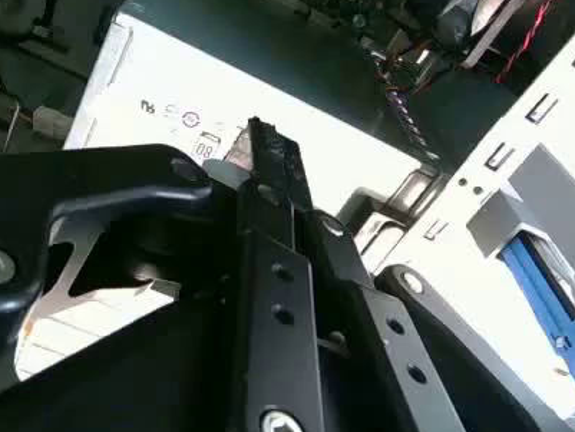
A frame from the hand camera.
[INFO] the spot at pixel (222, 315) range from camera: 8.6 cm
[INFO] the spot at pixel (502, 395) range from camera: 9.7 cm
[INFO] the spot at pixel (515, 251) range from camera: 39.7 cm
[INFO] the spot at pixel (310, 50) range from camera: 28.5 cm
[INFO] the spot at pixel (118, 79) range from camera: 20.4 cm
[INFO] the spot at pixel (89, 89) range from camera: 20.5 cm
[INFO] sensor-to-spot at pixel (535, 287) distance: 36.9 cm
